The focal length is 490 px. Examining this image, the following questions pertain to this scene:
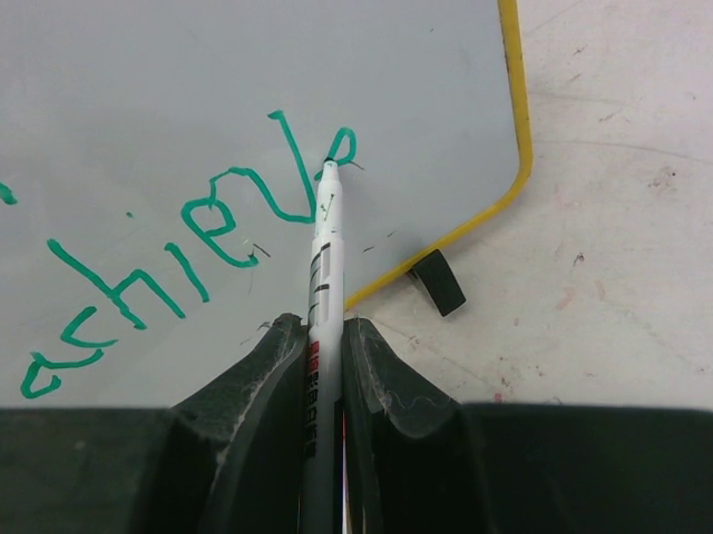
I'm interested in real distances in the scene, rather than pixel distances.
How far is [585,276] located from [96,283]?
0.663ft

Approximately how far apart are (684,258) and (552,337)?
70 millimetres

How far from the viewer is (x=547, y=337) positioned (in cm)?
22.2

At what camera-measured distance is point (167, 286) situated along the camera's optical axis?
6.04 inches

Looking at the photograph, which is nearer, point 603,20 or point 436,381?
point 436,381

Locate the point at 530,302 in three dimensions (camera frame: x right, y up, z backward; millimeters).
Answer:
(80, -16, -226)

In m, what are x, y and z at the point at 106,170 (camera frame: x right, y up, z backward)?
(-0.064, 0.025, -0.121)

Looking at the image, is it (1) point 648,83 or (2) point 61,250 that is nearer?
(2) point 61,250

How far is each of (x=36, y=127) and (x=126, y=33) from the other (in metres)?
0.032

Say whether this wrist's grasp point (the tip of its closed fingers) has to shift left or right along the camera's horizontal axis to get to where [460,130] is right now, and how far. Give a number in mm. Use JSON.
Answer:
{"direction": "right", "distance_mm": 42}

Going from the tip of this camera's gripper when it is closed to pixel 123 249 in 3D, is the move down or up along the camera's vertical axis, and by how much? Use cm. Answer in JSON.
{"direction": "up", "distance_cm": 2.3}

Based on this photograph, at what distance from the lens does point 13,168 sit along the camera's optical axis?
11.4 centimetres

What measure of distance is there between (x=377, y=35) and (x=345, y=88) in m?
0.015

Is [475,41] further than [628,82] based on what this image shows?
No

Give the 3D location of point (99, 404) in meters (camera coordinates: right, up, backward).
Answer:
(-0.101, -0.054, -0.184)

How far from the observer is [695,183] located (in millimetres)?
232

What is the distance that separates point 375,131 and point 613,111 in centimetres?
16.4

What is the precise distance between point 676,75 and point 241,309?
0.786ft

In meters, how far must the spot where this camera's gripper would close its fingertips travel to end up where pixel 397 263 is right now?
0.050

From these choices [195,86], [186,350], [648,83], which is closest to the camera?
[195,86]

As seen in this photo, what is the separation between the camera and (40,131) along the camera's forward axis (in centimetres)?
11.0

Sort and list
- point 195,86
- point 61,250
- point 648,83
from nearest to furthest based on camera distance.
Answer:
point 195,86, point 61,250, point 648,83

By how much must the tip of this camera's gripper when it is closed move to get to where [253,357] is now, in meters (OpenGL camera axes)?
(-0.012, -0.001, 0.046)

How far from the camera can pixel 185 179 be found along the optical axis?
12.9 centimetres

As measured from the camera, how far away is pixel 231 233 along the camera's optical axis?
0.145 metres

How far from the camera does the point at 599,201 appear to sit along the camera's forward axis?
9.20 inches

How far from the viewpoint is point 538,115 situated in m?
0.246
